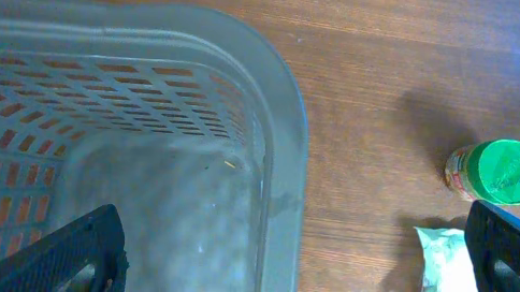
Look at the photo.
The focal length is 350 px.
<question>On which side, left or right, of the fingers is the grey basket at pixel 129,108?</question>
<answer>Left.</answer>
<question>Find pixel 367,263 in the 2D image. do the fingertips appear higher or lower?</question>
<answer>Higher.</answer>
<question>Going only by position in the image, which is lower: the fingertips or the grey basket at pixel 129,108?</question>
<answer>The fingertips.</answer>
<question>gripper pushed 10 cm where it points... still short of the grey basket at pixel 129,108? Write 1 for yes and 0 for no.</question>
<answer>1</answer>
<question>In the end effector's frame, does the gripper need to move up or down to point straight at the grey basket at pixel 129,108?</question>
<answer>Down.</answer>
